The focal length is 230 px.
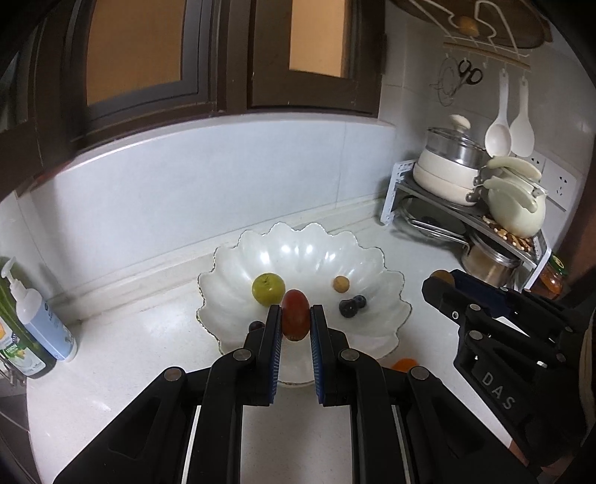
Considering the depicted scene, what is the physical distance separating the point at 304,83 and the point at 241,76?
0.132 meters

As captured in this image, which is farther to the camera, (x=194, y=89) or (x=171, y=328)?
(x=194, y=89)

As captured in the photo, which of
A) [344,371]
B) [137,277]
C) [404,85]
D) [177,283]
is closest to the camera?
[344,371]

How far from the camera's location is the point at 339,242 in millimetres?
394

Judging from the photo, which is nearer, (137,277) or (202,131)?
(202,131)

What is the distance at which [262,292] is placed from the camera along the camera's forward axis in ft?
1.020

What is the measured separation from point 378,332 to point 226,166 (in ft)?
1.068

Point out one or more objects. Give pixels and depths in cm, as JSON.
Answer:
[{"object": "green fruit", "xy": [268, 289], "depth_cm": 31.1}, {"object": "red oval fruit", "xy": [295, 315], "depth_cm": 11.3}]

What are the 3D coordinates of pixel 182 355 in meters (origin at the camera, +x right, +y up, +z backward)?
(-0.155, -0.141, -0.266)

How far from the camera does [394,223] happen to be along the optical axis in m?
0.571

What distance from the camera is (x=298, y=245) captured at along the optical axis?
0.404 metres

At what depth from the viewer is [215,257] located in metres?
0.325

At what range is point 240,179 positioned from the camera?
0.349m

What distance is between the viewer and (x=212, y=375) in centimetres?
6.4

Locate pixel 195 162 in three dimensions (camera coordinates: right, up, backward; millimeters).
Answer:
(-145, 131, -290)

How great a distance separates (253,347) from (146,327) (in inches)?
12.13

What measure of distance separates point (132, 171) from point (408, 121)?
2.031 ft

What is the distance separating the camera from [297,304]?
0.117 meters
